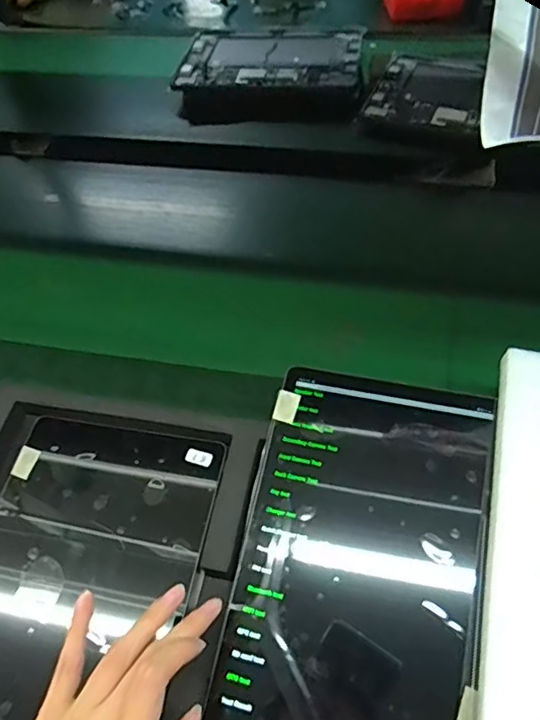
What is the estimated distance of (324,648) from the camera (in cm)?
36.2

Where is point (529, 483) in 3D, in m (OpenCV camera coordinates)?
(0.170, 0.081, 0.371)

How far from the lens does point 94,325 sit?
0.59 meters

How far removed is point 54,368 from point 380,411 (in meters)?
0.30

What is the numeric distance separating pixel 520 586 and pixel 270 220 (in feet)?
1.57

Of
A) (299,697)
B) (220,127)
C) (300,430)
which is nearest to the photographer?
(299,697)

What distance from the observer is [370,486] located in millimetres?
405

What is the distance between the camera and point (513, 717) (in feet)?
1.00

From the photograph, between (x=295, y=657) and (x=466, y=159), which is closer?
(x=295, y=657)

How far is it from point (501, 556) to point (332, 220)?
441 mm

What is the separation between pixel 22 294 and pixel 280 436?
34.3 centimetres

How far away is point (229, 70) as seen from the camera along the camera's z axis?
30.92 inches

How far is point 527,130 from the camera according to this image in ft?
0.86

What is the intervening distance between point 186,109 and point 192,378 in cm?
45.3

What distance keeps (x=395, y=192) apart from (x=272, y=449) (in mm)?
396

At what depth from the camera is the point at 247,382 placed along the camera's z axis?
505 mm

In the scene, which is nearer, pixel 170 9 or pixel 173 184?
pixel 173 184

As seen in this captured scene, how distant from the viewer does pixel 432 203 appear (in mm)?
666

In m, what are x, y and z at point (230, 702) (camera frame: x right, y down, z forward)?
(-0.025, 0.215, 0.354)

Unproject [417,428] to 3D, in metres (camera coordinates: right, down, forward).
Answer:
(0.109, 0.051, 0.418)

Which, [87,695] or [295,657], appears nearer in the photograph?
[87,695]

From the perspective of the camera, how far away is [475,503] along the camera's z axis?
0.38 m

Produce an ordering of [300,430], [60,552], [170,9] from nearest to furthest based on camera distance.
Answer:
1. [300,430]
2. [170,9]
3. [60,552]
